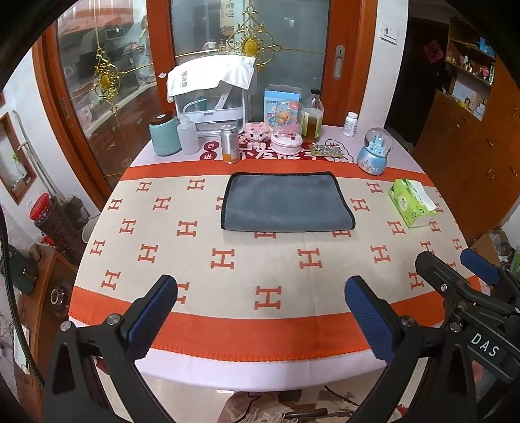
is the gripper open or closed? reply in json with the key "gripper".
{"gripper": "open"}
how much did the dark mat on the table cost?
i can't tell what the mat cost from a photo.
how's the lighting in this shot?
bright and fairly even
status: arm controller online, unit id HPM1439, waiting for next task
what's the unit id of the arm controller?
the unit id is HPM1439.
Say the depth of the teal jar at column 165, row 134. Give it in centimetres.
Around 56.2 centimetres.
